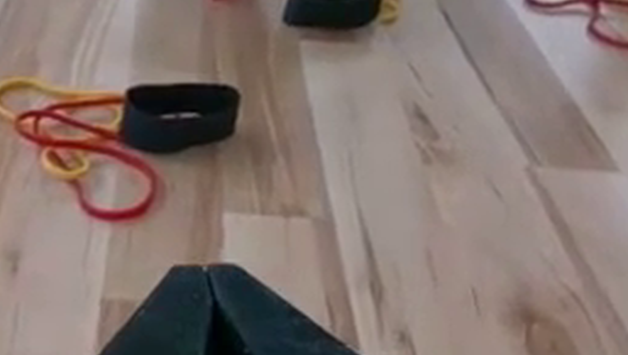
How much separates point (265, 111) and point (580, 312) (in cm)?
15.6

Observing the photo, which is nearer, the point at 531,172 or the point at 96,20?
the point at 531,172

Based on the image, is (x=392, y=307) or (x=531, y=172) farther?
(x=531, y=172)

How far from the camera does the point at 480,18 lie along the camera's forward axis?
48.6 centimetres

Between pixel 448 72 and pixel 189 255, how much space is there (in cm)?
19.7

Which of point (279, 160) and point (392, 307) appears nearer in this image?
point (392, 307)

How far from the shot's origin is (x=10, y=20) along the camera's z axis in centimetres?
40.9

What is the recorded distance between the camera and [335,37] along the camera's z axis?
17.47 inches

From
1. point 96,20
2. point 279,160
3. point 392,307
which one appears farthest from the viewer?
point 96,20

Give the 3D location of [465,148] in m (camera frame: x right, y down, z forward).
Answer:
(0.065, -0.013, 0.378)

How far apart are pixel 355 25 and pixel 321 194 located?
0.150 meters

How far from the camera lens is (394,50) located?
0.440m

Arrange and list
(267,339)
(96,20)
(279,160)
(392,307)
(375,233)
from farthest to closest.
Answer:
(96,20)
(279,160)
(375,233)
(392,307)
(267,339)

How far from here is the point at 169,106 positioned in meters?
0.343

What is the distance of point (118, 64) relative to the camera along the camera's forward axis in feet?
1.276

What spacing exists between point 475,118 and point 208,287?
316 millimetres

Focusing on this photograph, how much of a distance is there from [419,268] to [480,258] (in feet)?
0.084

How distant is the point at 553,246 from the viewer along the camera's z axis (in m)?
0.333

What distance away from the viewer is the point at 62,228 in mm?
292

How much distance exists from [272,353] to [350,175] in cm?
27.0

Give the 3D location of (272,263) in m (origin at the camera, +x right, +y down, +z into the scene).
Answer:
(-0.016, 0.032, 0.299)

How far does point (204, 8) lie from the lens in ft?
1.475

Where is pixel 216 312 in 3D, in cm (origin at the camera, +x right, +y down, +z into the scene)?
(-1.1, 1.5, 8.8)
